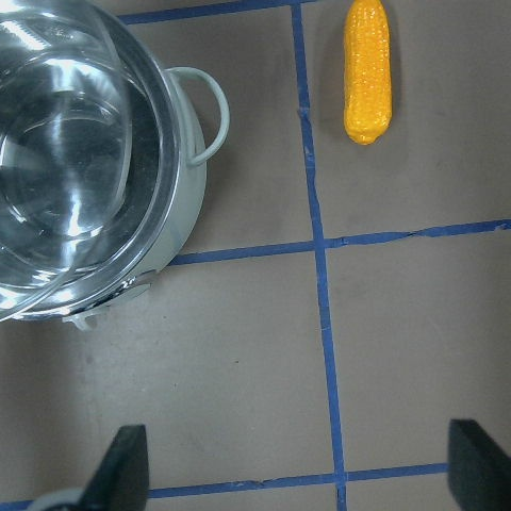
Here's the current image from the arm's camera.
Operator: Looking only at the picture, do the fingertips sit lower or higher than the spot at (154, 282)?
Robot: lower
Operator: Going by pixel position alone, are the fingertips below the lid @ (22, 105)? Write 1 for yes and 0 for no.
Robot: 1
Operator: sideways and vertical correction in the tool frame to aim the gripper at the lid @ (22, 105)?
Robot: left by 0.220 m and up by 0.164 m
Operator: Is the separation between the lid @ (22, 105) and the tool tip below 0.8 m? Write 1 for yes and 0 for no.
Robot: 1
